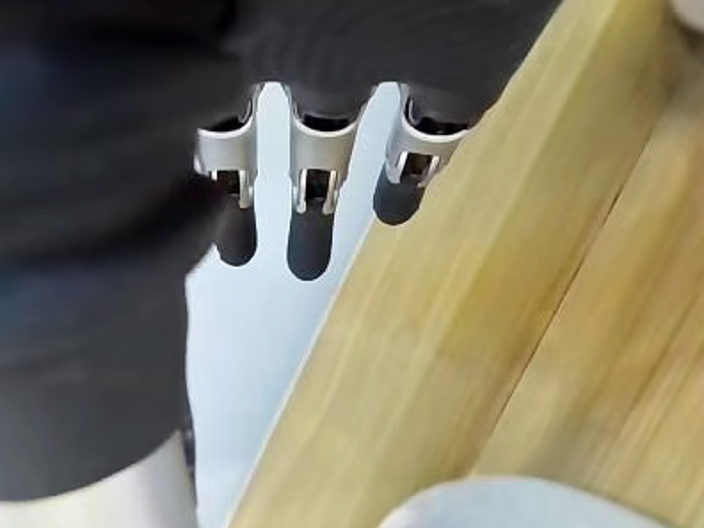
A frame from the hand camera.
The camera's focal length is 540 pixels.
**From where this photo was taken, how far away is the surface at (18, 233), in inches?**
The camera is 1.7 in from the surface at (18, 233).

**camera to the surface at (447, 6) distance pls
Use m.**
That's 0.064 m.

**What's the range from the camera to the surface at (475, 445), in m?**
0.202 m or so.

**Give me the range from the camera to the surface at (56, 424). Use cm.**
The surface at (56, 424) sits about 4.7 cm away.

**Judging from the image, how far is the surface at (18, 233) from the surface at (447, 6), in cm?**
That's roughly 5.2 cm.

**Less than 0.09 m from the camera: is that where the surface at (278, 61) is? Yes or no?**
yes

